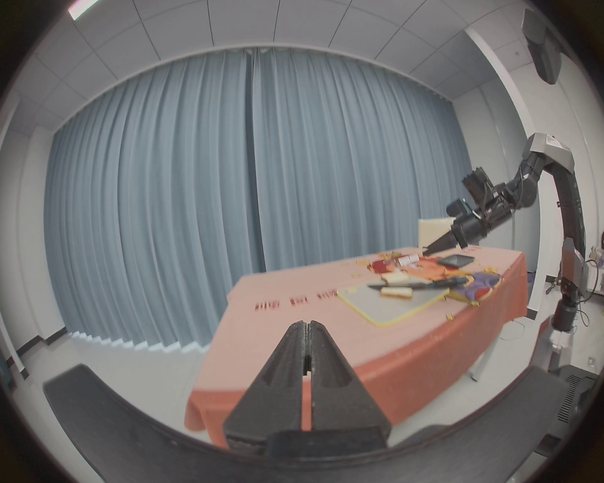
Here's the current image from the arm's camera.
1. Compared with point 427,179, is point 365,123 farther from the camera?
No
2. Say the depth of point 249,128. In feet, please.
3.5
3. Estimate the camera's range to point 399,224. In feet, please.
4.7
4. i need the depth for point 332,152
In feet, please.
4.0
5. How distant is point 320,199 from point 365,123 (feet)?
2.9
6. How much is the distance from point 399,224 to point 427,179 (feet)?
2.3
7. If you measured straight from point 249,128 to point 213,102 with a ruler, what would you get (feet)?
1.4
